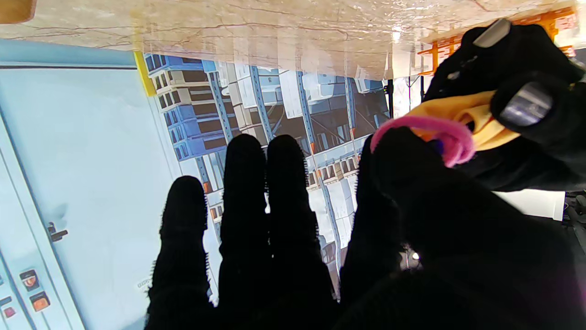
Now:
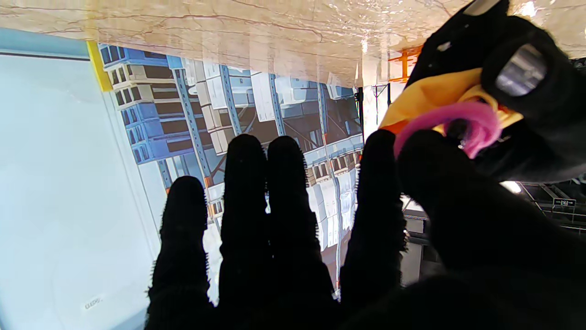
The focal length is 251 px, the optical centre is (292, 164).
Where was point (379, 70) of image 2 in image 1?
[412, 60]
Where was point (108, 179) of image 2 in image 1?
[154, 175]
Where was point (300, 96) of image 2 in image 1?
[327, 91]
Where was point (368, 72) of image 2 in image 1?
[398, 64]
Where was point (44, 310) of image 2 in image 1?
[105, 286]
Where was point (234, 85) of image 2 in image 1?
[263, 84]
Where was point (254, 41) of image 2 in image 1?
[281, 43]
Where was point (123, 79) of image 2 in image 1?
[165, 85]
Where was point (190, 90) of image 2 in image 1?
[223, 92]
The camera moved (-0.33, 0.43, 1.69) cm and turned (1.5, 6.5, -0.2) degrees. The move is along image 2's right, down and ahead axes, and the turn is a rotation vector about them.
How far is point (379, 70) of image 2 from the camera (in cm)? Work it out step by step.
Same point in image 1: (412, 60)
Lens distortion: small
Without the rotation = (412, 60) rotated by (-1.5, -6.5, 0.2) degrees = (378, 72)
Shift in y = 72 - 70 = 2 px, too small to triangulate
Depth ≈ 64.3 cm
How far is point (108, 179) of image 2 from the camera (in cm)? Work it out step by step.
Same point in image 1: (154, 175)
Lens distortion: small
Without the rotation = (154, 175) rotated by (-1.5, -6.5, 0.2) degrees = (114, 182)
Shift in x = 114 - 108 = 6 px, too small to triangulate
Depth ≈ 34.0 cm
